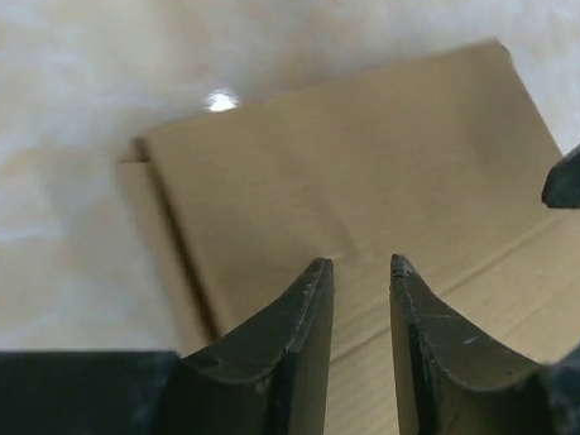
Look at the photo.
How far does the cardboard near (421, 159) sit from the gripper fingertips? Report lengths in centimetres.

Roughly 6.3 cm.

